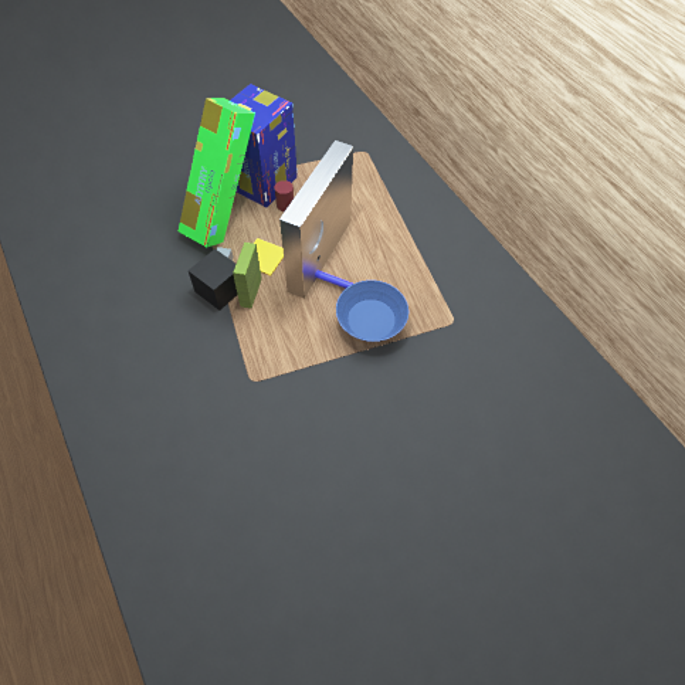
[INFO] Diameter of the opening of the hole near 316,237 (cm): 5cm
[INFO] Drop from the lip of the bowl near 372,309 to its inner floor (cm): 2cm
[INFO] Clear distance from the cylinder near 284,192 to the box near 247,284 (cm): 13cm
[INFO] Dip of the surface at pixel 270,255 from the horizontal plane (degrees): 0°
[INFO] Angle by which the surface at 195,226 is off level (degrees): 58°
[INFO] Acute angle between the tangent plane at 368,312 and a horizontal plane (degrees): 0°
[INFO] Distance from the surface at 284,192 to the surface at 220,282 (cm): 19cm
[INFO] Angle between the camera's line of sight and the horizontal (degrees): 60°
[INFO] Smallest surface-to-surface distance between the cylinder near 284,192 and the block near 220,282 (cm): 14cm
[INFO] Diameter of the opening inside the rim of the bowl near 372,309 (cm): 9cm
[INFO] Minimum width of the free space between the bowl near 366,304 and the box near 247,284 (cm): 12cm
